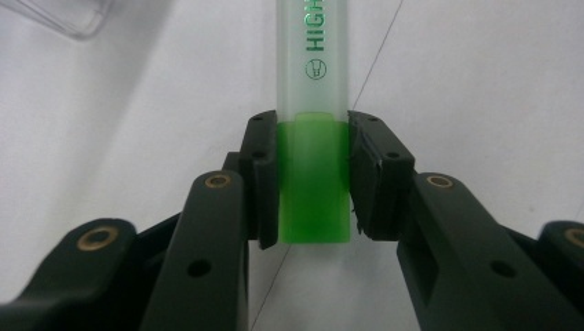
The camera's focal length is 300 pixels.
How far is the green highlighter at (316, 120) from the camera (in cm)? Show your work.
Real size: about 2.2 cm
Edge pixels: (279, 121), (346, 120)
Apparent size = sqrt((346 - 279)^2 + (121 - 120)^2) = 67 px
Depth = focal length * real size / apparent size = 300 * 2.2 / 67 = 9.9 cm
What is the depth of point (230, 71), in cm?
11.6
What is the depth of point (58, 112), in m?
0.116
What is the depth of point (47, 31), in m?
0.118
